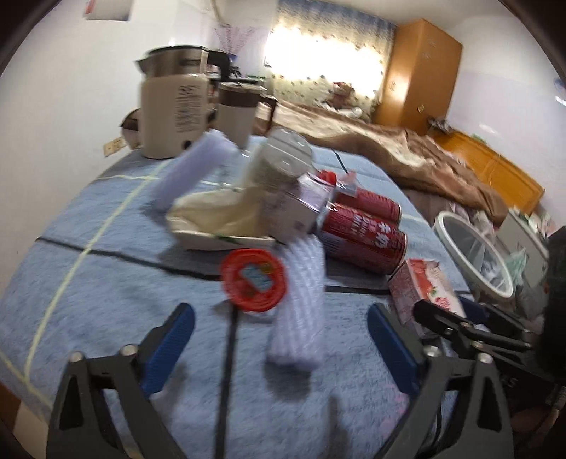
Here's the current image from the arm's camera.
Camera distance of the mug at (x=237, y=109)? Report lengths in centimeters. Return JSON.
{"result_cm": 34.6}
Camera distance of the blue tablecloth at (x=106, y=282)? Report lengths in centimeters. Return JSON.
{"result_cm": 13.8}
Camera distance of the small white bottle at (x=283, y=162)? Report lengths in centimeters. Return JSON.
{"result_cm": 17.2}
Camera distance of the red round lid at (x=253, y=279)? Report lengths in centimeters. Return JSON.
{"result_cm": 14.3}
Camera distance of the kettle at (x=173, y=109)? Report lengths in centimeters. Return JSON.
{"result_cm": 28.8}
